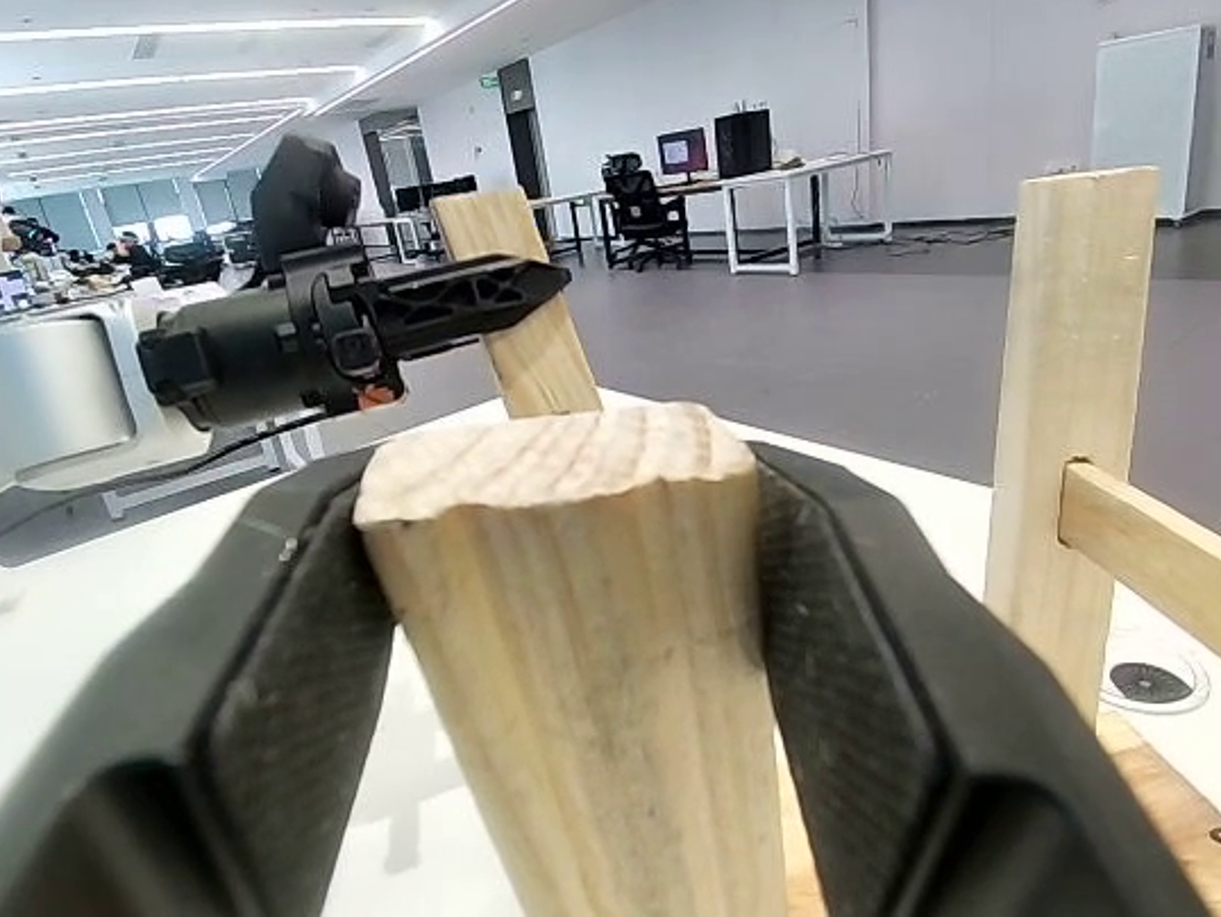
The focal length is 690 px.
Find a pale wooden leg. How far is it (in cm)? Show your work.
Position in the image: (566, 559)
Opposite edges: (429, 681), (758, 658)
Size in the image = √((758 - 429)² + (681 - 658)²) = 330 px
Real size ≈ 4.1 cm
Distance = focal length · real size / size in the image = 690 · 4.1 / 330 = 8.6 cm
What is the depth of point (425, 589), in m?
0.08
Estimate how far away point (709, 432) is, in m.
0.09
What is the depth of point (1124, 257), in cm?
18.9
